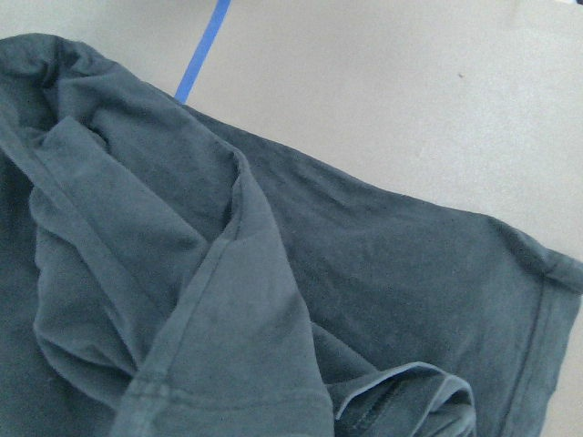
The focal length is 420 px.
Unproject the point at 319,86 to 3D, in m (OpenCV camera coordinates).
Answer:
(0.019, -0.094, 0.301)

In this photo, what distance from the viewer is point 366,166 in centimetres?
28.4

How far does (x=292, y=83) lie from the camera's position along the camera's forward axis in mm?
303

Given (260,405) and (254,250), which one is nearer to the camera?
(260,405)

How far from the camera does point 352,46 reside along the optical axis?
30.6 cm

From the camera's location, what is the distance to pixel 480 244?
25.3 cm

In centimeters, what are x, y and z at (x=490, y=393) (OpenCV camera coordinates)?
(11.2, 10.0, 23.8)

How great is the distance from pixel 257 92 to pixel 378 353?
0.19 metres

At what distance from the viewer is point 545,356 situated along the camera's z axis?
9.62 inches

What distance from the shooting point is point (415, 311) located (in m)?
0.25

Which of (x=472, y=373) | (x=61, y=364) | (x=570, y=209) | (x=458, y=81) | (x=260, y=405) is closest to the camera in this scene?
(x=260, y=405)

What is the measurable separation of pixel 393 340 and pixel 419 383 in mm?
38

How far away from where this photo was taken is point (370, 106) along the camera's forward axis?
294mm

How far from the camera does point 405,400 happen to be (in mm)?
204

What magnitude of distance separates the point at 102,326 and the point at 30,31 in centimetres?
26.1

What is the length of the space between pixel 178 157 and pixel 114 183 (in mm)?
54

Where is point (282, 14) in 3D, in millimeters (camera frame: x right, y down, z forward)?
(-7, -154, 318)

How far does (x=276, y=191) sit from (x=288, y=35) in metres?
0.12

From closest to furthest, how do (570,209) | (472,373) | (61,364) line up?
(61,364)
(472,373)
(570,209)

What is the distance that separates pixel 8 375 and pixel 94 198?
10.2 cm

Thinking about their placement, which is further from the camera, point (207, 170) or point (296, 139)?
point (296, 139)

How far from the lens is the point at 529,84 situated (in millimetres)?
288

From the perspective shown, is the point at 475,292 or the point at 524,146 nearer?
the point at 475,292
